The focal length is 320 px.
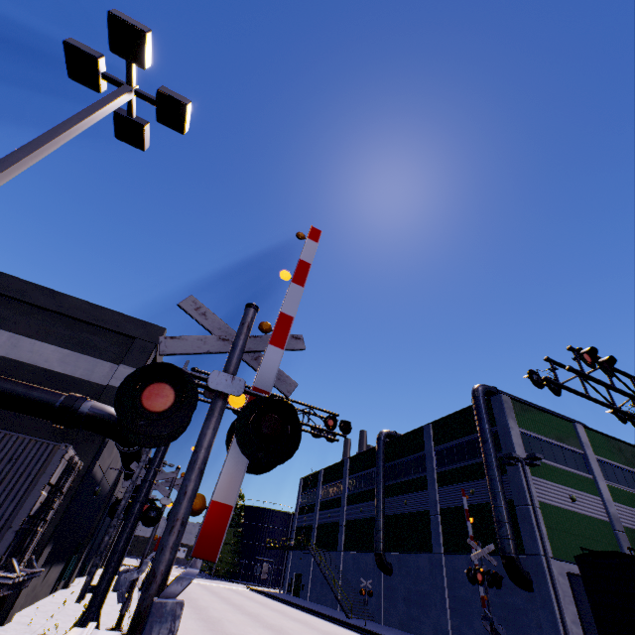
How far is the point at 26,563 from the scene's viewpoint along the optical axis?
336 inches

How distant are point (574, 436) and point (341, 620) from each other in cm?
2354

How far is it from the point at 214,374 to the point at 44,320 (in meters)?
15.1

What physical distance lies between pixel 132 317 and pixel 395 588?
2998 centimetres

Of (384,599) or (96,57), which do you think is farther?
(384,599)

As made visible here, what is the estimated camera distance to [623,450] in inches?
1071

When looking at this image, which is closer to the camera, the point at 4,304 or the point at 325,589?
the point at 4,304

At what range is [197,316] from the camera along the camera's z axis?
14.2 ft

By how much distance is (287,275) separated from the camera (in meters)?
5.23

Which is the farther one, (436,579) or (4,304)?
(436,579)

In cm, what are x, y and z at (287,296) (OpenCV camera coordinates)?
(-48, -33, 498)

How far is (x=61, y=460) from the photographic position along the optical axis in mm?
8156

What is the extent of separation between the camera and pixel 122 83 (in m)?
6.68

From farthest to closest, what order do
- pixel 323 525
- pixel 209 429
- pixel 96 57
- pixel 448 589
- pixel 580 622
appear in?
pixel 323 525, pixel 448 589, pixel 580 622, pixel 96 57, pixel 209 429

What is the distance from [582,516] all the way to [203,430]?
2855cm

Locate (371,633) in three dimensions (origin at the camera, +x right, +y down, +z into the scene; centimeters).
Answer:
(368, 2148, 2158)

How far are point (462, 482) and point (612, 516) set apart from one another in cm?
961

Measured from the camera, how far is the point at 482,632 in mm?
19406

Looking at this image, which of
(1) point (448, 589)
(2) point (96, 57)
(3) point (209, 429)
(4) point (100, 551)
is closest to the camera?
(3) point (209, 429)

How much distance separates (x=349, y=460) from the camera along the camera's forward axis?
41.6 m

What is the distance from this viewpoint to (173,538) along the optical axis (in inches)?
111

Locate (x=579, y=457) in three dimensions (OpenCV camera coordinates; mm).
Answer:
(20225, 10820, 24469)

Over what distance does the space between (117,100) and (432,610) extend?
32937 millimetres
